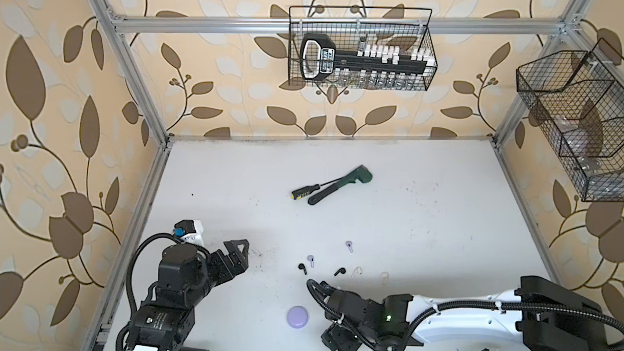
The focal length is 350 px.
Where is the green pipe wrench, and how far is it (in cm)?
(362, 174), 110.9 cm
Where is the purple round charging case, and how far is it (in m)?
(297, 316), 0.840 m
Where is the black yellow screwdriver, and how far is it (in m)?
(296, 195), 1.051 m
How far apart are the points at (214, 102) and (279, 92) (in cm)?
21.4
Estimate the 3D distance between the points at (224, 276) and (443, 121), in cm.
88.9
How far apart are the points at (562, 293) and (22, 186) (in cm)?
92.2
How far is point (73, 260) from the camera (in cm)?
81.6
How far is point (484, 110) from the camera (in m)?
1.172
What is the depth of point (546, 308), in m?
0.432
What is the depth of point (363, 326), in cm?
62.1
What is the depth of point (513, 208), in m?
1.057
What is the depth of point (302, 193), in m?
1.055
